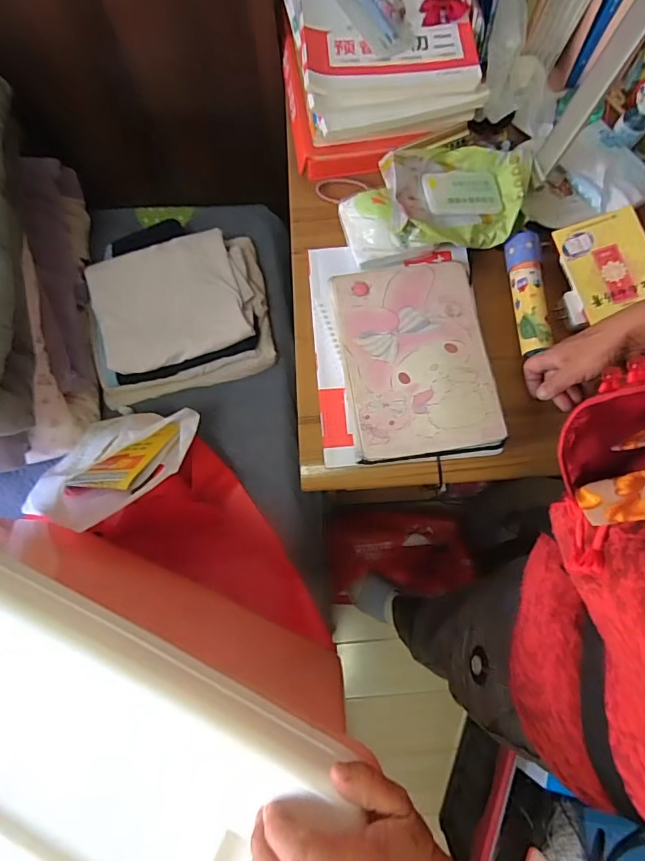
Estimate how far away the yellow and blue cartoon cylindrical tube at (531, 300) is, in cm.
61.3
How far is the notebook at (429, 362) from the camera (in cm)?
59.6
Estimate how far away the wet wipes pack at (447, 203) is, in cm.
62.1
